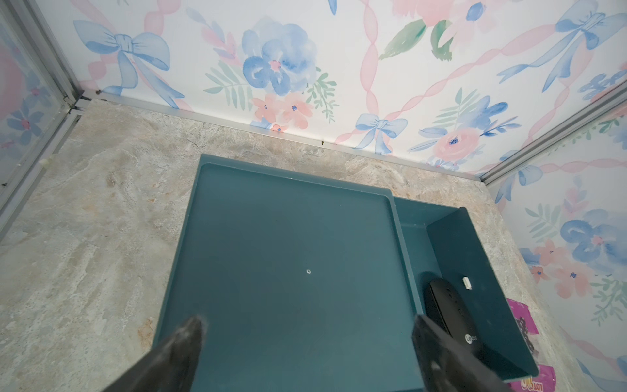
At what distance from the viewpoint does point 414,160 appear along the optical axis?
0.696 metres

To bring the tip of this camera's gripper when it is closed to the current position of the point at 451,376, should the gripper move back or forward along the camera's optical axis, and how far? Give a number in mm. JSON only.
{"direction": "back", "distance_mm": 25}

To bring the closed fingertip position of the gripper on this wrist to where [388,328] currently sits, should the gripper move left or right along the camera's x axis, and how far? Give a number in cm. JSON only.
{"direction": "right", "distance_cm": 6.3}

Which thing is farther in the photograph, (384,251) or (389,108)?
(389,108)

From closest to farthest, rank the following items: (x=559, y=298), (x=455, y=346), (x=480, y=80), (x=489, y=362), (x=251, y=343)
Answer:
(x=455, y=346) → (x=251, y=343) → (x=489, y=362) → (x=480, y=80) → (x=559, y=298)

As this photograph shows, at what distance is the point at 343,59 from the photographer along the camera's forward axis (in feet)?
1.446

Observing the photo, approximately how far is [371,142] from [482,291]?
1.433ft

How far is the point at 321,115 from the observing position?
539 millimetres

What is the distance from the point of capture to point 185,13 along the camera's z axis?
363 mm

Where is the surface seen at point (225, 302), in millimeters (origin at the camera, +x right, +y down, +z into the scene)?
(-56, 64, 146)

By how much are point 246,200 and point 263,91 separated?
371 millimetres

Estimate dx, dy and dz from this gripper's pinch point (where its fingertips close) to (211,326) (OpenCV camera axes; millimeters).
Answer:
(-62, 24, 42)

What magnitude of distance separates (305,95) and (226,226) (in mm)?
408

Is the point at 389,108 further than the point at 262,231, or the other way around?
the point at 389,108

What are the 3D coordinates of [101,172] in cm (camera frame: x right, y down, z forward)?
(-34.3, -4.2, 36.2)

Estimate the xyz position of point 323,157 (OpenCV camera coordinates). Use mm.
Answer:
(36, -98, 549)

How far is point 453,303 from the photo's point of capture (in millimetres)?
281

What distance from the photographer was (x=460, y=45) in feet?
1.429

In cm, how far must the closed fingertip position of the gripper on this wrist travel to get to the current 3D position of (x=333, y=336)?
7.6

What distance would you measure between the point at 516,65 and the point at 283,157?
1.767 ft

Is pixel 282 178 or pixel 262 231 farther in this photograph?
pixel 282 178

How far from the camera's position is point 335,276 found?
0.589 feet

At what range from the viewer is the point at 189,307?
0.138 metres

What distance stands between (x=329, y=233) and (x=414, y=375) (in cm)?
11.7

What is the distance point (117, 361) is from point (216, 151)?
337 mm

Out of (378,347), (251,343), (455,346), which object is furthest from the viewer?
(378,347)

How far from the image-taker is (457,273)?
0.984ft
